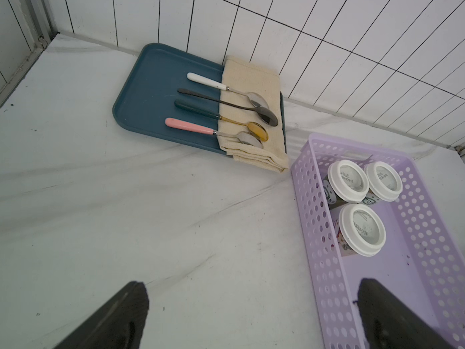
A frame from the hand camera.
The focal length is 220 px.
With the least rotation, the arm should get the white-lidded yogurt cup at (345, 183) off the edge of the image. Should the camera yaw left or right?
left
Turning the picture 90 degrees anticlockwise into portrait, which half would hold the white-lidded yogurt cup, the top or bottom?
top
